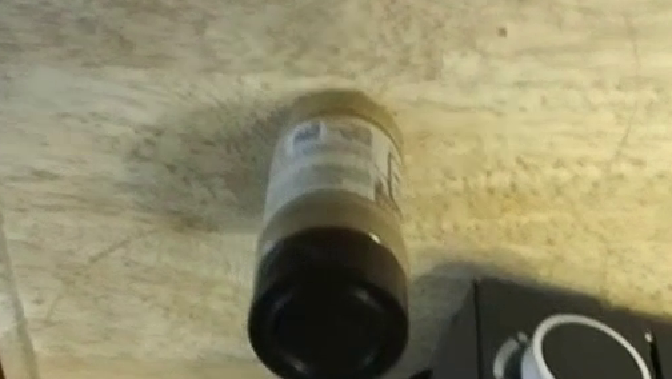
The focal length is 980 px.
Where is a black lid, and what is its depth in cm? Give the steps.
Pixel: (326, 324)
Endpoints: (251, 307), (406, 307)
Apparent size = 406 - 251 = 155 px
Actual size ≈ 4.1 cm
Distance = focal length · actual size / apparent size = 980 · 4.1 / 155 = 25.9 cm
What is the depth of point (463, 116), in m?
0.334
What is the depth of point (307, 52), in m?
0.318
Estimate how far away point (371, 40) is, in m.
0.317
